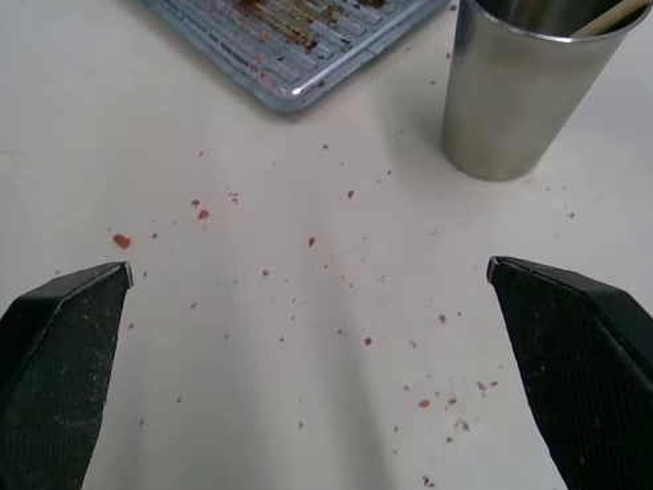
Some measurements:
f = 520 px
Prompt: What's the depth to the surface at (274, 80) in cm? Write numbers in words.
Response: twenty-nine centimetres

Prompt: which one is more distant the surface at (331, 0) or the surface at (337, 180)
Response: the surface at (331, 0)

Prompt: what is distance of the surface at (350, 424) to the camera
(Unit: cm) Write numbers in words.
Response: twenty-one centimetres

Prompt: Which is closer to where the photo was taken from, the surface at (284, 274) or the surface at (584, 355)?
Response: the surface at (584, 355)

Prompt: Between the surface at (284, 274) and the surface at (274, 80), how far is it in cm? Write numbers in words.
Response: twelve centimetres

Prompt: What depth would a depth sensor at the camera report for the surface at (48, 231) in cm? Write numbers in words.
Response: twenty-four centimetres

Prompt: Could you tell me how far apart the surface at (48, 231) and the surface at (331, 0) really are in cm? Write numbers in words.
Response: twenty-two centimetres

